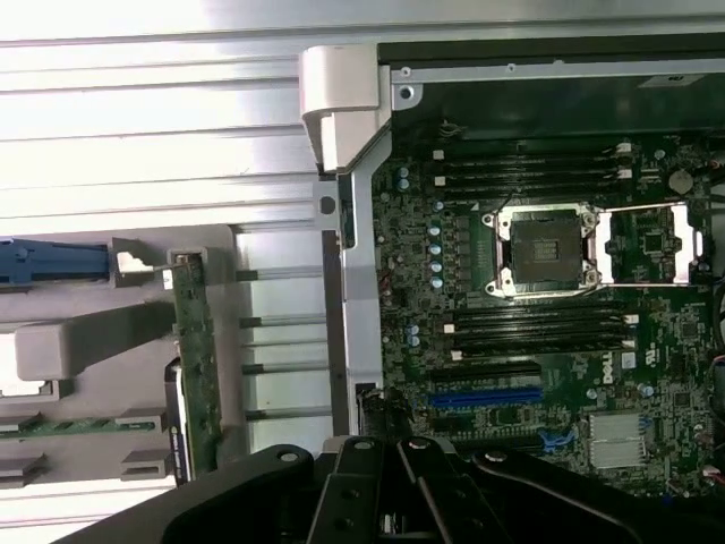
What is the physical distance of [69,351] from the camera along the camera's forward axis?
23.1 cm

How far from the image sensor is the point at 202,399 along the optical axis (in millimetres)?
321

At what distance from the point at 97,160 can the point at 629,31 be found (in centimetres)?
45.6

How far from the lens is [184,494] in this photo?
84 millimetres

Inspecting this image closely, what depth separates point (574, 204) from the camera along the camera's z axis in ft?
1.176

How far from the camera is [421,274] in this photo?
0.359 metres

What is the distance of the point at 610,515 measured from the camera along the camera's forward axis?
79mm

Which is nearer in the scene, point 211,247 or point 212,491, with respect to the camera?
point 212,491

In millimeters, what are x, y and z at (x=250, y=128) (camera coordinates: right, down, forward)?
(-92, -123, 369)

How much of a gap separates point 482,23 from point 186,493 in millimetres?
402

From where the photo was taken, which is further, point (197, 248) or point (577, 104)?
point (197, 248)

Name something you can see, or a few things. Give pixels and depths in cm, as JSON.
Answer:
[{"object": "gpu", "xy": [195, 362], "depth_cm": 31.0}]

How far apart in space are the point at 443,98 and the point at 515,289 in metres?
0.185

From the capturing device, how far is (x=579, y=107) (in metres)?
0.281

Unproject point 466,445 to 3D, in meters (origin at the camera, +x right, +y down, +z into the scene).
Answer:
(0.086, 0.139, 0.367)

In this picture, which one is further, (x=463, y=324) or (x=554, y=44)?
(x=463, y=324)

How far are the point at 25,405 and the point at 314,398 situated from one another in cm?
23.9

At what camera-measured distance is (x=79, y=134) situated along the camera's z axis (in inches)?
14.38
